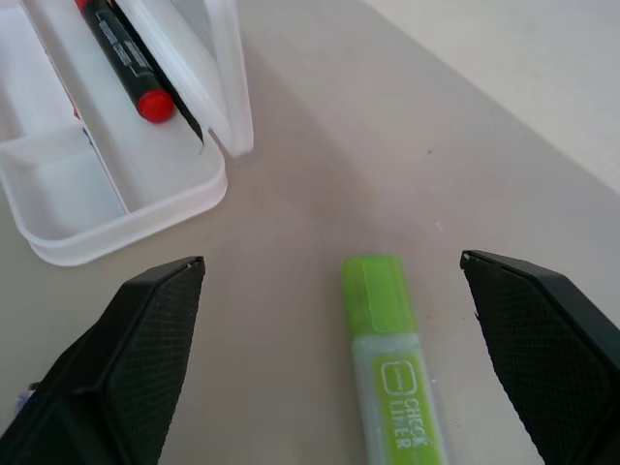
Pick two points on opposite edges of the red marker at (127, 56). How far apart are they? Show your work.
Actual span ≈ 1.7 cm
Edge pixels: (112, 66), (139, 49)
Span in pixels = √((139 − 112)² + (66 − 49)²) = 32 px
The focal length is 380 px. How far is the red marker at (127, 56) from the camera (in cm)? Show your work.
Distance from the camera = focal length × actual span ÷ span in pixels = 380 × 1.7 ÷ 32 = 20.2 cm
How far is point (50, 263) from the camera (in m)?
0.163
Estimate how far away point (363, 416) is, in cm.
13.0
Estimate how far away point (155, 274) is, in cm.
8.1
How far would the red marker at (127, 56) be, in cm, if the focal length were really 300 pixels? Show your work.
Distance from the camera = focal length × actual span ÷ span in pixels = 300 × 1.7 ÷ 32 = 15.9 cm
